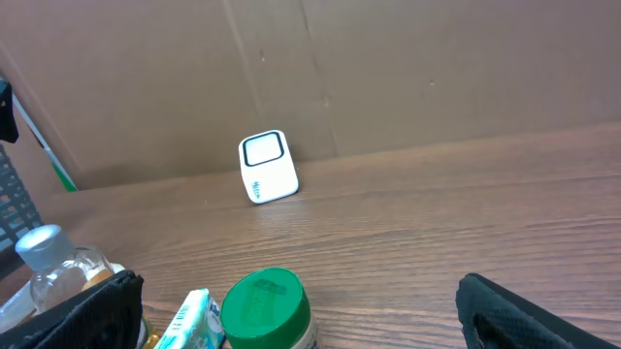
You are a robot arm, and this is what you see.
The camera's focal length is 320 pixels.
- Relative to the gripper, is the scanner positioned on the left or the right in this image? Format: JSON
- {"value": "left"}
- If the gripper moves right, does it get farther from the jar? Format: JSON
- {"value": true}
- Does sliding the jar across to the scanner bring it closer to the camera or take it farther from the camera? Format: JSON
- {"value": "farther"}
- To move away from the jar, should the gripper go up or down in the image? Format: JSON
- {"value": "up"}
